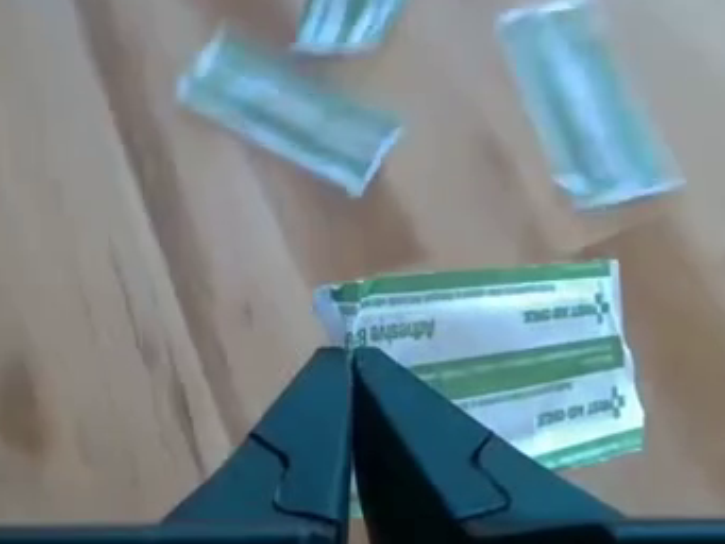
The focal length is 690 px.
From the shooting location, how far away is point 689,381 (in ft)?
0.746

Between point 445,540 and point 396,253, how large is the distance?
0.596 feet

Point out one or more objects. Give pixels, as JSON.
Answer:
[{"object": "strip wrapper", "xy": [502, 366]}]

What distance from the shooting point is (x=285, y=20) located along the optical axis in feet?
0.910

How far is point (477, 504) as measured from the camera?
0.206 ft

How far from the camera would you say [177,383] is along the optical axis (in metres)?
0.228

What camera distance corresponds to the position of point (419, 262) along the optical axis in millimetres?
242

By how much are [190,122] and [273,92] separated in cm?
3.4

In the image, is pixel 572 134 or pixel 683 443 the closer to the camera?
pixel 683 443

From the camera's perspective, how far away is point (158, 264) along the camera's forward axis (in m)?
0.242

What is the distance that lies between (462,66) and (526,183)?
5.4cm

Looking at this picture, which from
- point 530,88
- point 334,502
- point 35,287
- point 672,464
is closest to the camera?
point 334,502

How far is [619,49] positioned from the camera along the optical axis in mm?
269

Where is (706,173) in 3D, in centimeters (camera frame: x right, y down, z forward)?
(11.9, -3.4, 25.2)

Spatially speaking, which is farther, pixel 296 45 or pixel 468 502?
pixel 296 45

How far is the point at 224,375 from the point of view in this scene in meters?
0.229

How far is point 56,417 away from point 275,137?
0.127 m

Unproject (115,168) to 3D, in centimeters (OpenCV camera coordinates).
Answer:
(-9.4, -3.9, 25.6)
